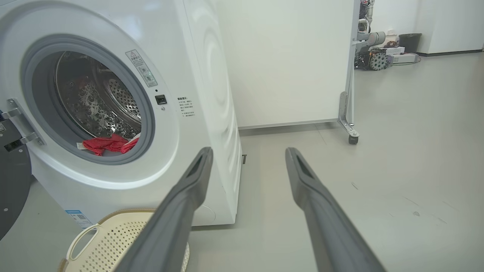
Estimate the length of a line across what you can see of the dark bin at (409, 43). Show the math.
Actual size ≈ 23.4 cm
Endpoints: (399, 43), (419, 43)
Apparent size = 419 - 399 = 20 px
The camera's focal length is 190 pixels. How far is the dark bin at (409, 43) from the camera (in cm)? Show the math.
Depth = focal length × actual size / apparent size = 190 × 23.4 / 20 = 222.3 cm
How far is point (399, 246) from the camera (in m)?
0.493
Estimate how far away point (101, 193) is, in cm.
55.6
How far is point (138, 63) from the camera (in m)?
0.372
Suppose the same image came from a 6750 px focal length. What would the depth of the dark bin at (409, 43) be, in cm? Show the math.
Depth = focal length × actual size / apparent size = 6750 × 23.4 / 20 = 7897.5 cm
